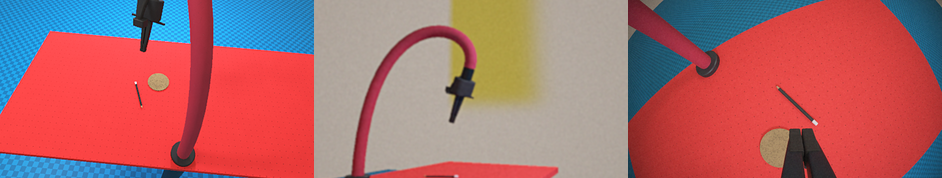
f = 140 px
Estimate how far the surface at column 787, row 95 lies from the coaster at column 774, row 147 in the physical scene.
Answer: ~130 millimeters
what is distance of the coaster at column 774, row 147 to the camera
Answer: Around 308 millimeters.
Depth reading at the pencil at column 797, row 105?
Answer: The pencil at column 797, row 105 sits about 325 millimeters away.
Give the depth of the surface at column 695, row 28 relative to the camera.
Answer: Approximately 1478 millimeters.
